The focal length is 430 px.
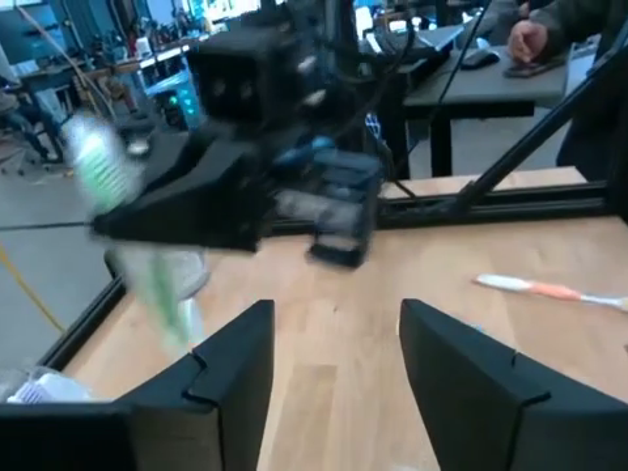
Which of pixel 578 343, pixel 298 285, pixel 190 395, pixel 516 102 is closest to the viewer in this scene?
pixel 190 395

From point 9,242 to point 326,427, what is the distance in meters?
3.42

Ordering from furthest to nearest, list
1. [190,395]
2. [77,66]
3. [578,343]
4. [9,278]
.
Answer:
[77,66]
[9,278]
[578,343]
[190,395]

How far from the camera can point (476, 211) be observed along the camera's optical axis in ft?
2.13

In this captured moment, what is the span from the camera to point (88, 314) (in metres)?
0.58

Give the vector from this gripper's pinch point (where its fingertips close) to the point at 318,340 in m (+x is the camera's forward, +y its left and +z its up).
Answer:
(0.381, 0.001, -0.102)

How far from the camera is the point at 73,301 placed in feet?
7.17

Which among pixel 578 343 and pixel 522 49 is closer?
pixel 578 343

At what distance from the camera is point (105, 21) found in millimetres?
4150

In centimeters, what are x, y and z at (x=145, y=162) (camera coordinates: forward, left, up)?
(21.2, 8.6, 3.7)

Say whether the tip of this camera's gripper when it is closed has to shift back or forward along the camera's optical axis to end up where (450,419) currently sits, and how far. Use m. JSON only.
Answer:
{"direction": "back", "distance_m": 0.030}

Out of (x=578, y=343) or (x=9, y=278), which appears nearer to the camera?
(x=578, y=343)

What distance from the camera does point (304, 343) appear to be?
489 mm

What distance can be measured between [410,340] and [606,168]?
28.98 inches

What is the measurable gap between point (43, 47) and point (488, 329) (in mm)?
4798

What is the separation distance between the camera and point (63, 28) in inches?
153.78

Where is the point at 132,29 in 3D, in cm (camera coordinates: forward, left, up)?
(446.5, 194.8, 221.3)

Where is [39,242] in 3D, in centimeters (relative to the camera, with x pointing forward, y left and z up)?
(289.6, 193.7, -5.1)

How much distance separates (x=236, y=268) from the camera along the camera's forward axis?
64.9 centimetres

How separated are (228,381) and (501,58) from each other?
4.518ft

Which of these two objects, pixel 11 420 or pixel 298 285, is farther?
pixel 298 285

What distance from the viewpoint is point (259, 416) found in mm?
85

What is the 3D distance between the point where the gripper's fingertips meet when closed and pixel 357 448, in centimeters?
31.1

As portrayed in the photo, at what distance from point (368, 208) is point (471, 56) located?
1217 millimetres

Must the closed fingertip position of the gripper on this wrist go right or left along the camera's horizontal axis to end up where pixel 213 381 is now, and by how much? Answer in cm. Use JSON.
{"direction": "left", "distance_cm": 2.1}

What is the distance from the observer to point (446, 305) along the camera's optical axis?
0.51 meters

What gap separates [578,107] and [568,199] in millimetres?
148
